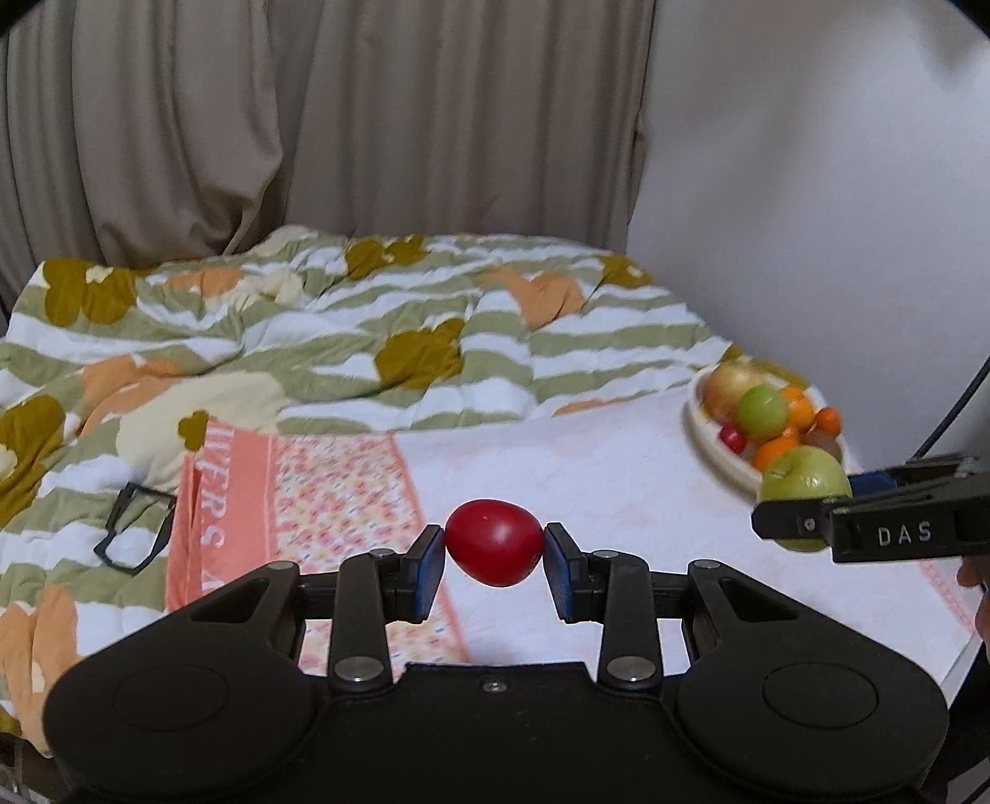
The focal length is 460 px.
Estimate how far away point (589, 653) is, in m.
0.265
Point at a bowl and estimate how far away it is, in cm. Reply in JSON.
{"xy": [706, 433], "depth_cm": 38.9}
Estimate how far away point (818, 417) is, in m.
0.412
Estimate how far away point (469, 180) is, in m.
1.263
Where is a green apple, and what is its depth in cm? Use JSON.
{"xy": [804, 479], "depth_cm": 18.6}
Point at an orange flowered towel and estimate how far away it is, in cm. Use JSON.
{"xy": [260, 495], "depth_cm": 32.5}
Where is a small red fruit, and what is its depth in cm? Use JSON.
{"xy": [493, 550], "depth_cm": 14.2}
